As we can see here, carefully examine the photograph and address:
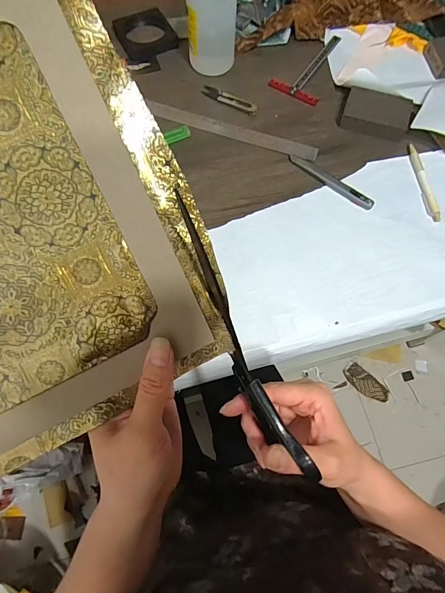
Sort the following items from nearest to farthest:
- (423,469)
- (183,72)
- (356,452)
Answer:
(356,452)
(183,72)
(423,469)

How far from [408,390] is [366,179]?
831 millimetres

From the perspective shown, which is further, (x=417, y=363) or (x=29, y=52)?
(x=417, y=363)

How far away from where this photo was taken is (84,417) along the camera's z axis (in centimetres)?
24.1

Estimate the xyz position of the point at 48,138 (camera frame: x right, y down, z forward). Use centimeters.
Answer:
(-9.8, -8.9, 20.5)

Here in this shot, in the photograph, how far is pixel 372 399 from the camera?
3.653 ft

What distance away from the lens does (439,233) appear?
0.515 m

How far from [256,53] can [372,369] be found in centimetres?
92.7

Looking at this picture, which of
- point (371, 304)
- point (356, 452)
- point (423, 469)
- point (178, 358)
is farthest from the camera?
point (423, 469)

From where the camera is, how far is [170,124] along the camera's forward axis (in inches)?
22.50

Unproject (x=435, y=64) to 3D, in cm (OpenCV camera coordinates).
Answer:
(36.4, -39.6, 62.2)

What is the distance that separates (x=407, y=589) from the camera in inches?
9.40

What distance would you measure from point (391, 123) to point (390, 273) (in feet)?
0.809

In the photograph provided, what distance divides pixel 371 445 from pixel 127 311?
1072mm

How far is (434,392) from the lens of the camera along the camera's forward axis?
3.673ft

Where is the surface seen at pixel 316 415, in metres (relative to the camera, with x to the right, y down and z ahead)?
(0.079, 0.100, 0.305)

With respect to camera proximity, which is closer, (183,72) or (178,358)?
(178,358)

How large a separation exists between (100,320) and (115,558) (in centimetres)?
17.0

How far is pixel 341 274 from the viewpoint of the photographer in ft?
1.564

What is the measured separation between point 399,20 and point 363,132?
28.2 cm

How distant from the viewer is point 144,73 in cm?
60.9

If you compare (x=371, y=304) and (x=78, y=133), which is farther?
(x=371, y=304)

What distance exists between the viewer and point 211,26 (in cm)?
55.8
